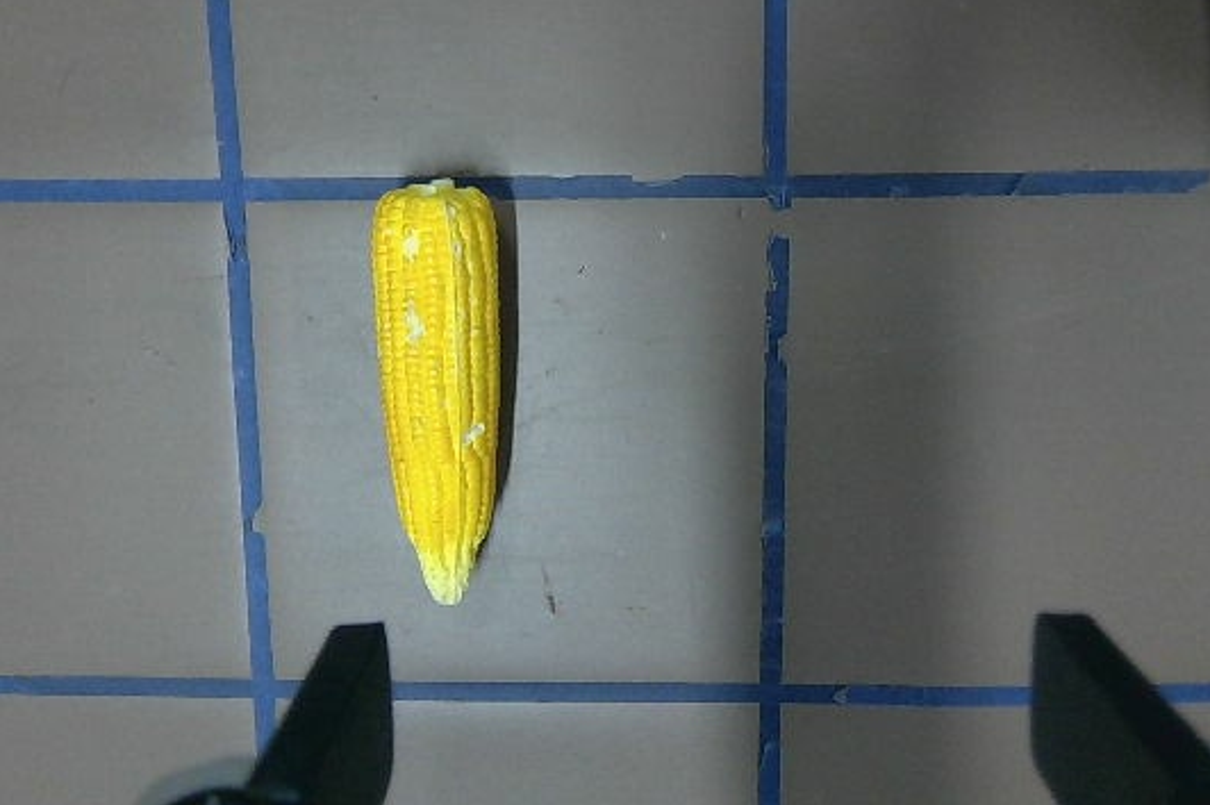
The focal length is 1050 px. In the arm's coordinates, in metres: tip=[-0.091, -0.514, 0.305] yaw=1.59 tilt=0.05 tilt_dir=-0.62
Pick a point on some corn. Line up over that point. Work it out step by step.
Corn: pixel (435, 233)
Where the gripper would land: (671, 290)
Gap right in the picture ≈ -0.094 m
Gap up in the picture ≈ 0.032 m
Picture right, in the arm's axes = (cos(yaw), sin(yaw)) = (cos(1.59), sin(1.59)) = (-0.019, 1.000)
Picture up, in the arm's axes = (-sin(yaw), cos(yaw)) = (-1.000, -0.019)
Move = gap right × picture right + gap up × picture up = -0.094 × (-0.019, 1.000) + 0.032 × (-1.000, -0.019) = (-0.030, -0.095) m
Goal = tip + move = (-0.091, -0.514) + (-0.030, -0.095) = (-0.121, -0.609) m
Length of the move = √((-0.030)² + (-0.095)²) = 0.100 m
Lined up already (within 0.02 m)? 0.100 ≥ 0.02, so no
